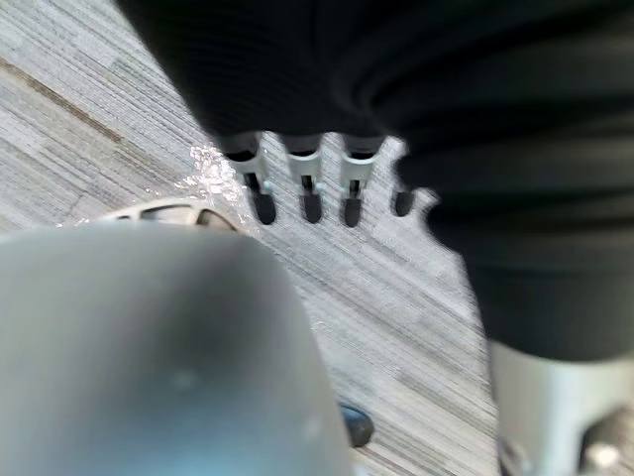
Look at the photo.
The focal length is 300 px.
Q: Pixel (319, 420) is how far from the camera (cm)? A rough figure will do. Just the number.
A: 12
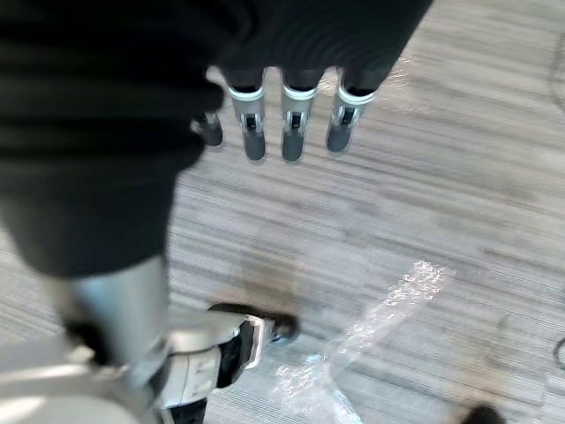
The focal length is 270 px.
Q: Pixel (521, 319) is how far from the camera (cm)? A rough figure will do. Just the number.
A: 49
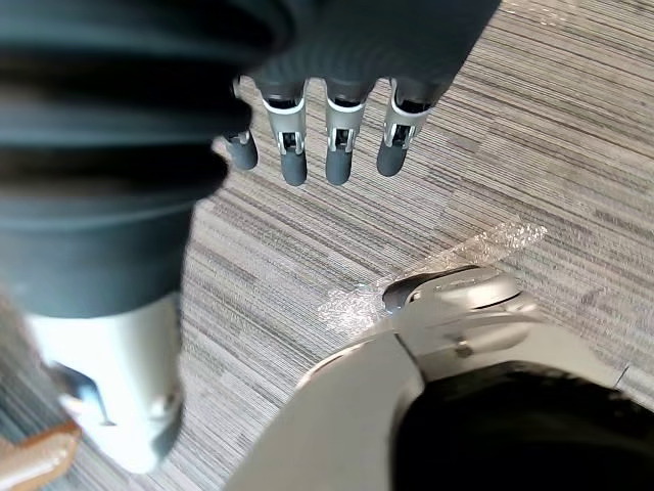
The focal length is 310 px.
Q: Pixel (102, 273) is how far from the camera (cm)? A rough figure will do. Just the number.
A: 7
